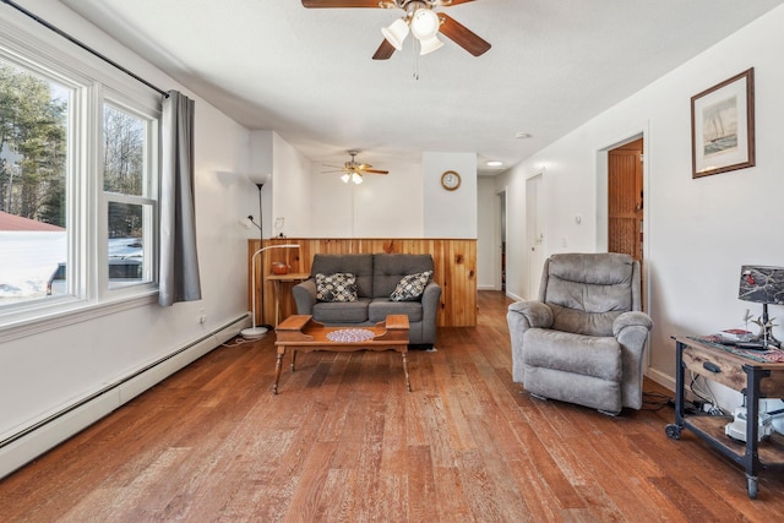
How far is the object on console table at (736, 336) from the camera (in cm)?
198.2
